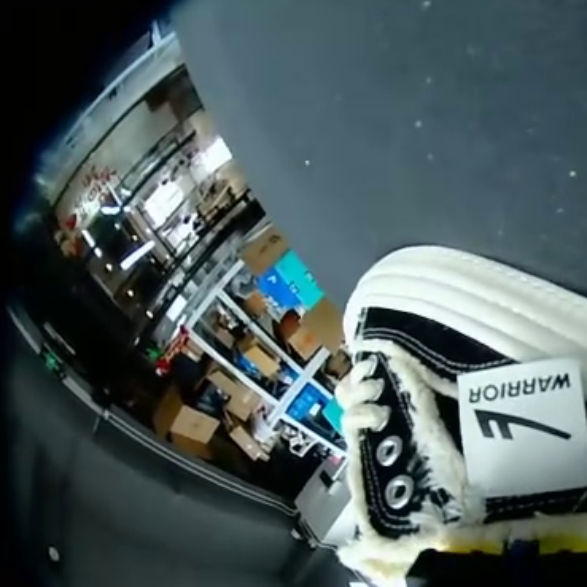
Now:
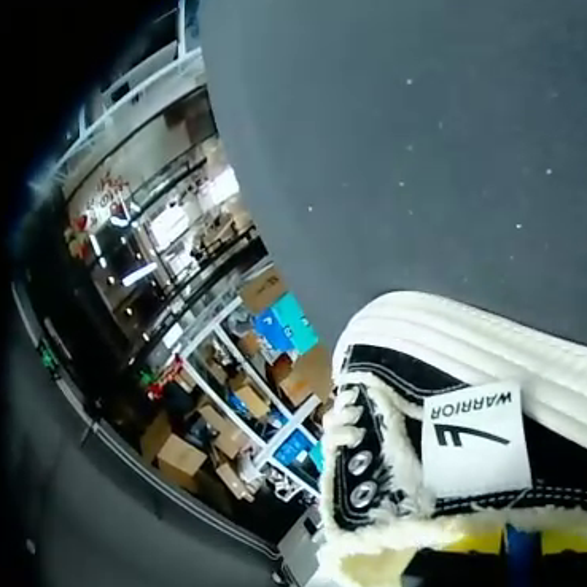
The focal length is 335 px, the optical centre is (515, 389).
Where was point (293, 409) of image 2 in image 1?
[303, 364]
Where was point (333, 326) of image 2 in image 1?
[343, 285]
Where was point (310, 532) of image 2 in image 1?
[327, 484]
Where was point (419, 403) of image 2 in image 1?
[452, 378]
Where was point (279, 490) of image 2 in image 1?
[293, 446]
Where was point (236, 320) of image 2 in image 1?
[239, 283]
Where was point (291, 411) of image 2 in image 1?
[302, 365]
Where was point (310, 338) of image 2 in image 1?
[317, 292]
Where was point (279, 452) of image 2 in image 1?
[291, 408]
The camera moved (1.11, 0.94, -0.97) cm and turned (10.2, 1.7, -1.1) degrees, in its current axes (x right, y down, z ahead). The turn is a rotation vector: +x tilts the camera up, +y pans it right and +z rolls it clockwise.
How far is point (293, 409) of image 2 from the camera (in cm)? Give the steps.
In image 1: (303, 364)
Lens distortion: too large to triangulate
Estimated depth ≈ 253.8 cm
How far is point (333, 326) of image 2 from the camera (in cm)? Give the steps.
In image 1: (343, 285)
Lens distortion: too large to triangulate
Estimated depth ≈ 34.5 cm
